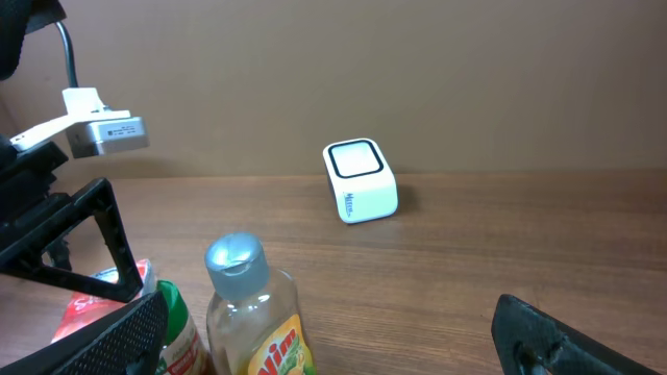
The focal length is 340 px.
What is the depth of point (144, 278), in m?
0.253
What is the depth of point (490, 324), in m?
0.308
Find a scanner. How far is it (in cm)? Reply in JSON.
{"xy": [361, 179], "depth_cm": 48.8}
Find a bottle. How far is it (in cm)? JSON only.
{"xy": [255, 311], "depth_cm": 18.4}
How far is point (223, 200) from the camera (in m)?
0.635
